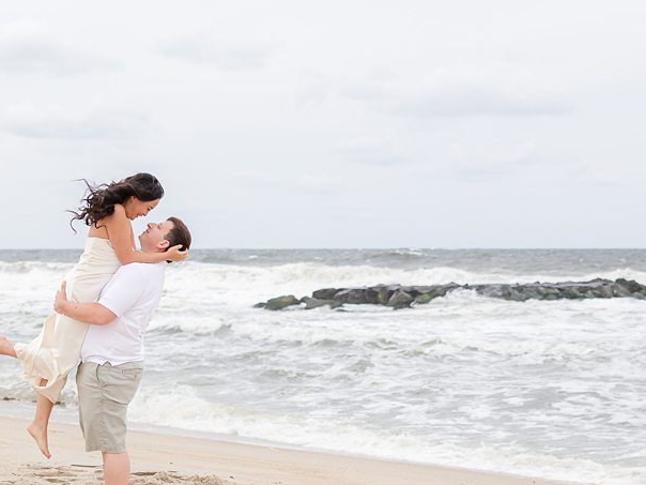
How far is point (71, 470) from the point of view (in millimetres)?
6872

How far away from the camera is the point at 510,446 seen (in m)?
10.1

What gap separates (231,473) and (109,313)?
8.05 ft

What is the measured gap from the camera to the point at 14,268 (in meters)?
45.1

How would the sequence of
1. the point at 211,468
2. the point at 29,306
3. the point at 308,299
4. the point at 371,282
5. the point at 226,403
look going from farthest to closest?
the point at 371,282
the point at 308,299
the point at 29,306
the point at 226,403
the point at 211,468

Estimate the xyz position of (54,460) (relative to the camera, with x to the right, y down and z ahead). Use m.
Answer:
(-2.02, 1.66, 7.28)

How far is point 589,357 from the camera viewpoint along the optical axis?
16187mm

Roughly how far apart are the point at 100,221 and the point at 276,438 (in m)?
5.32

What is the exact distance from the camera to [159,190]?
18.1 feet

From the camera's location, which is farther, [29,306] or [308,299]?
[308,299]

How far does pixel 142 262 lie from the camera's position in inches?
216

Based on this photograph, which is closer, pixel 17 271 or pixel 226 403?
pixel 226 403

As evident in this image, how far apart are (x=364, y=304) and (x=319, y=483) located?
78.5 feet

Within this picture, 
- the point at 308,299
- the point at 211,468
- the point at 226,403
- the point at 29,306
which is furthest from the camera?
the point at 308,299

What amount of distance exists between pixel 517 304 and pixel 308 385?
16780 mm

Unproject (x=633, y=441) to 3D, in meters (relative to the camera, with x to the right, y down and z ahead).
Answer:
(2.94, 1.94, 10.43)

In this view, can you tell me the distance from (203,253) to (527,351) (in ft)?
183

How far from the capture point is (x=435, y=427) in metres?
11.0

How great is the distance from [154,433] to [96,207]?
5.19 meters

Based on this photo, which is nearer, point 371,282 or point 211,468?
point 211,468

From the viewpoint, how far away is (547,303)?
98.3 feet

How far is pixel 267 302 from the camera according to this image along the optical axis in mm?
30589

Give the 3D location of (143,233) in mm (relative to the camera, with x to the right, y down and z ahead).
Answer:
(-1021, -46, 5583)
